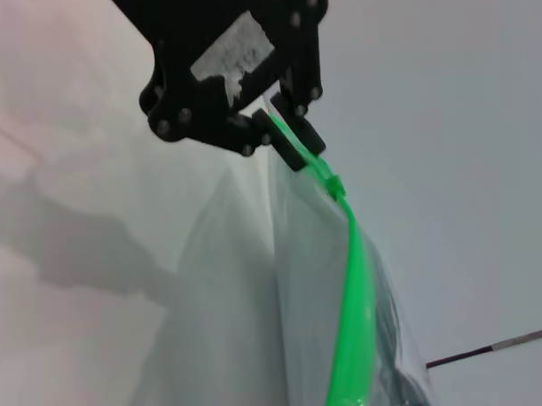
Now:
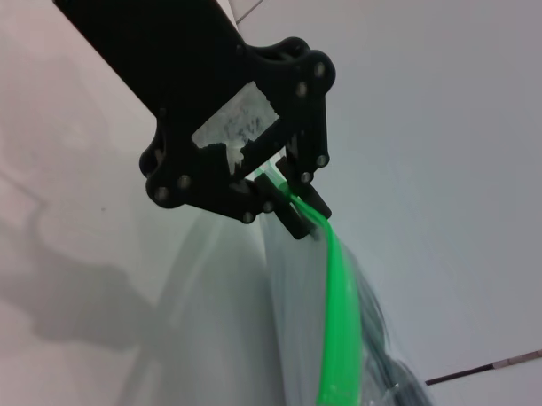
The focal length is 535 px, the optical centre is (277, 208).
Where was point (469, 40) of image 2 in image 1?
[469, 18]
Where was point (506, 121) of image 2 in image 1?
[506, 101]
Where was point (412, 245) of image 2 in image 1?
[412, 228]
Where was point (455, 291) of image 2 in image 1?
[455, 273]
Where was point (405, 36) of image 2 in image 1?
[404, 16]
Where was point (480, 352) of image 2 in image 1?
[480, 334]
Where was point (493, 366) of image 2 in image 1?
[492, 348]
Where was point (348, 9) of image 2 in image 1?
out of view
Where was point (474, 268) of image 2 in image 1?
[474, 249]
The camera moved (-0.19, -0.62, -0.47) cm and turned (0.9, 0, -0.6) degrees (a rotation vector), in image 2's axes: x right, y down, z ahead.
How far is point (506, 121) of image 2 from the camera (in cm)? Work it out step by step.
Same point in image 1: (506, 101)
Lens distortion: small
Without the rotation = (506, 101) rotated by (-0.9, 0, 0.6) degrees = (506, 112)
Disparity in y = 112 - 121 = -9 px, too small to triangulate
Depth: about 40.8 cm
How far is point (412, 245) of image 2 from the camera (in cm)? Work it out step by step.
Same point in image 1: (412, 228)
Lens distortion: small
Without the rotation = (412, 228) rotated by (-0.9, 0, 0.6) degrees = (412, 238)
Disparity in y = 238 - 245 = -7 px, too small to triangulate
Depth: about 43.7 cm
